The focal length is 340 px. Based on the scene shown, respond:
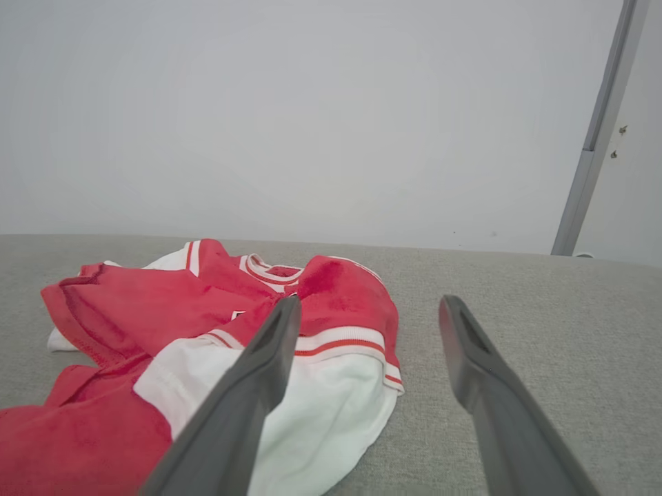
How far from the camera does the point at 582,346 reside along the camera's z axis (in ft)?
0.80

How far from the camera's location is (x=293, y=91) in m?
0.49

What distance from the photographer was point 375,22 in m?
0.43

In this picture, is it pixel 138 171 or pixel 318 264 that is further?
pixel 138 171

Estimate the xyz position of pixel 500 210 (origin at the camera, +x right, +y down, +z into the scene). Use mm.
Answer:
(268, -59, 515)

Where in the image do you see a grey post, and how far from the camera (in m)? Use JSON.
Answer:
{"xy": [600, 124], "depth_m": 0.476}

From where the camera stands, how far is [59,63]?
51.7 cm

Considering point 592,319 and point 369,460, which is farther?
point 592,319

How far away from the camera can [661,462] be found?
0.17 metres

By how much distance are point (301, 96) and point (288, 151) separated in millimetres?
83

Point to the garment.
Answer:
[197, 331]

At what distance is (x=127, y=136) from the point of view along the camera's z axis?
0.56 meters

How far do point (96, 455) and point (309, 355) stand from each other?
0.337ft

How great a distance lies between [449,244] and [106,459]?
506mm

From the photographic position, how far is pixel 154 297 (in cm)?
26.5

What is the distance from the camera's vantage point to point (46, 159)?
601 millimetres

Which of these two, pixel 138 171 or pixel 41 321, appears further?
pixel 138 171

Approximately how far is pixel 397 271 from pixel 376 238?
8.87 inches

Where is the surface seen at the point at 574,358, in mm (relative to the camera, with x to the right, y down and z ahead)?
(179, 82, 233)

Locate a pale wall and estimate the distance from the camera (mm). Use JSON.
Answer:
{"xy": [266, 103], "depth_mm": 501}
